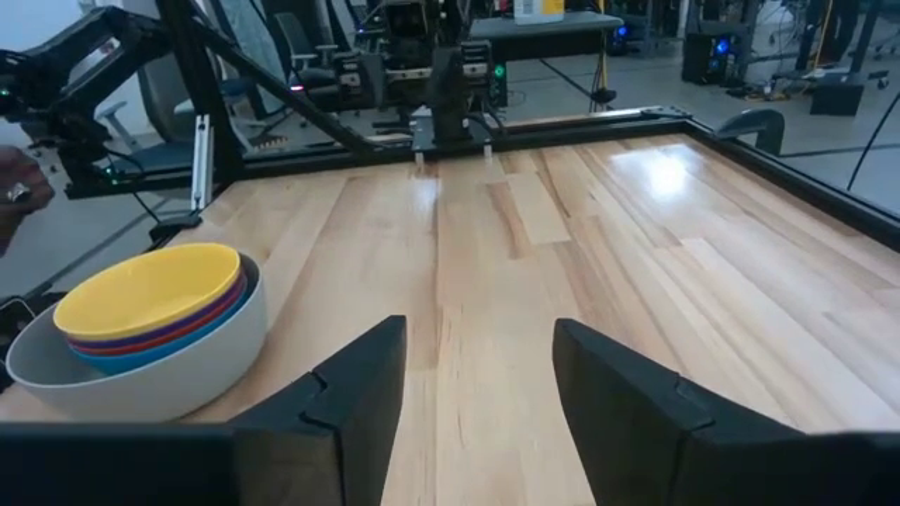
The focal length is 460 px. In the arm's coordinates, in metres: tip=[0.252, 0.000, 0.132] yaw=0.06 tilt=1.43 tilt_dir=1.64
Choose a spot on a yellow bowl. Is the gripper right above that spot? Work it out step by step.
Yellow bowl: pixel (155, 288)
Spot straight below the gripper: below the image
Offset right in the image ≈ -0.261 m
Offset up in the image ≈ 0.223 m
Image right, in the arm's axes = (cos(yaw), sin(yaw)) = (cos(0.06), sin(0.06)) = (0.998, 0.060)
Image up, in the arm's axes = (-sin(yaw), cos(yaw)) = (-0.060, 0.998)
Move = offset right * image right + offset up * image up = -0.261 * (0.998, 0.060) + 0.223 * (-0.060, 0.998) = (-0.274, 0.207) m
Target = tip + move = (0.252, 0.000) + (-0.274, 0.207) = (-0.022, 0.207) m
Distance to move = sqrt((-0.274)^2 + 0.207^2) = 0.343 m
Lined up (within 0.02 m)? 0.343 >= 0.02, so no
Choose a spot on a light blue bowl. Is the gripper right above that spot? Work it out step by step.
Light blue bowl: pixel (114, 364)
Spot straight below the gripper: below the image
Offset right in the image ≈ -0.230 m
Offset up in the image ≈ 0.126 m
Image right, in the arm's axes = (cos(yaw), sin(yaw)) = (cos(0.06), sin(0.06)) = (0.998, 0.060)
Image up, in the arm's axes = (-sin(yaw), cos(yaw)) = (-0.060, 0.998)
Move = offset right * image right + offset up * image up = -0.230 * (0.998, 0.060) + 0.126 * (-0.060, 0.998) = (-0.237, 0.112) m
Target = tip + move = (0.252, 0.000) + (-0.237, 0.112) = (0.015, 0.112) m
Distance to move = sqrt((-0.237)^2 + 0.112^2) = 0.262 m
Lined up (within 0.02 m)? 0.262 >= 0.02, so no
